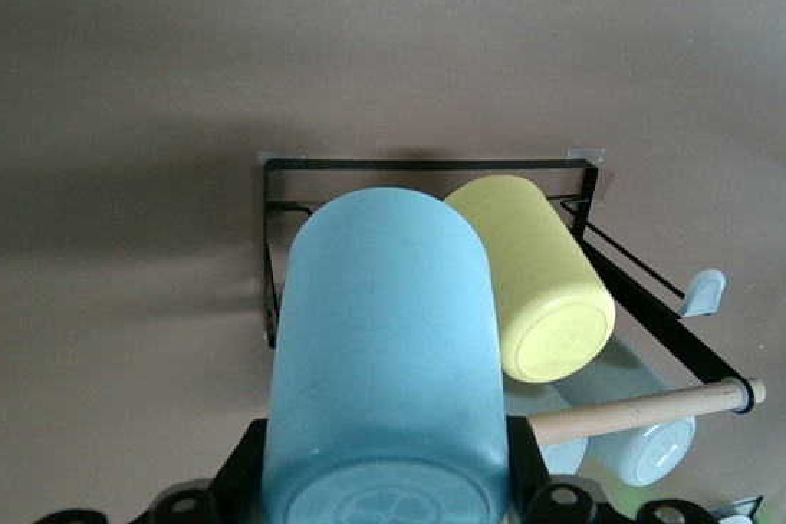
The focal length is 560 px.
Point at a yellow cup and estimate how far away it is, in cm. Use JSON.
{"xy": [555, 305], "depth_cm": 22.0}
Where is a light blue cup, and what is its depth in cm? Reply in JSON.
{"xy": [385, 461], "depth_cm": 11.2}
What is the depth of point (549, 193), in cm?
41.0
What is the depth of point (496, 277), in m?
0.23
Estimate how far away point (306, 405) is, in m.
0.12
